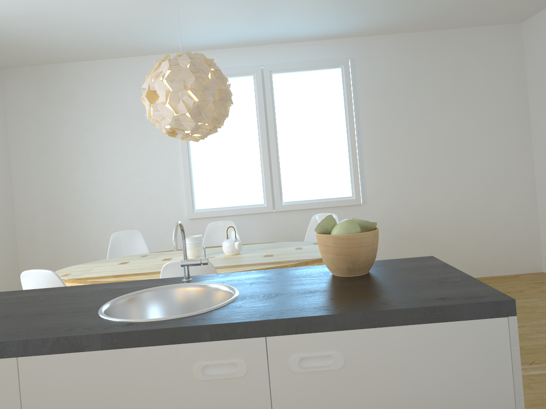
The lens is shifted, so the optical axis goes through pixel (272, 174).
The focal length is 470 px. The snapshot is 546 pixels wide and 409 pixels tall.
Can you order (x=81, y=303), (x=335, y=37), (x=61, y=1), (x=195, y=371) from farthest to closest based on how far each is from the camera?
(x=335, y=37) → (x=61, y=1) → (x=81, y=303) → (x=195, y=371)

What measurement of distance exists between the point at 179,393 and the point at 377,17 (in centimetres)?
409

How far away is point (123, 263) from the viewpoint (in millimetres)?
3521

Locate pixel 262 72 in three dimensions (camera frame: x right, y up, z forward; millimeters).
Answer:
(-113, 1109, 5122)

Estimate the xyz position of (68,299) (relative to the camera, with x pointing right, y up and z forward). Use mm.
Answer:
(-662, -403, 1527)

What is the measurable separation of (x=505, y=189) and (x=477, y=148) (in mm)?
542

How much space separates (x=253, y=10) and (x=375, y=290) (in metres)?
3.24

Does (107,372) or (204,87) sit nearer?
(107,372)

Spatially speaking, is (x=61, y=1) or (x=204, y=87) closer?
(x=204, y=87)

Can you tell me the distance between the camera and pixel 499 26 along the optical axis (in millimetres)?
5094

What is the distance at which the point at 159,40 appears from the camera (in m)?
4.61

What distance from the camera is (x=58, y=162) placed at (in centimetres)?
514

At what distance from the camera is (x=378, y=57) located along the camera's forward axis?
511 centimetres

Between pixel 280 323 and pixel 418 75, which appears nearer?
pixel 280 323

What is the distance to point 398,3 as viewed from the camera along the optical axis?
13.6ft

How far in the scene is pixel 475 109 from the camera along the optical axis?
5096 mm

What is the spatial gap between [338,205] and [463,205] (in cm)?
135

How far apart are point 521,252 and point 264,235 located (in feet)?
9.12

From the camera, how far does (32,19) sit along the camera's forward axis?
149 inches

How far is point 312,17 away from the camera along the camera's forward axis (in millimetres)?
4334

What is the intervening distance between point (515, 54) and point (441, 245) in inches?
87.2

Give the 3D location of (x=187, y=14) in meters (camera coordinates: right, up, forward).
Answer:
(-0.72, 1.35, 3.98)

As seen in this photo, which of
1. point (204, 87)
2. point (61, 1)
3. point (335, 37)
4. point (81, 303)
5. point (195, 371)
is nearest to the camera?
point (195, 371)
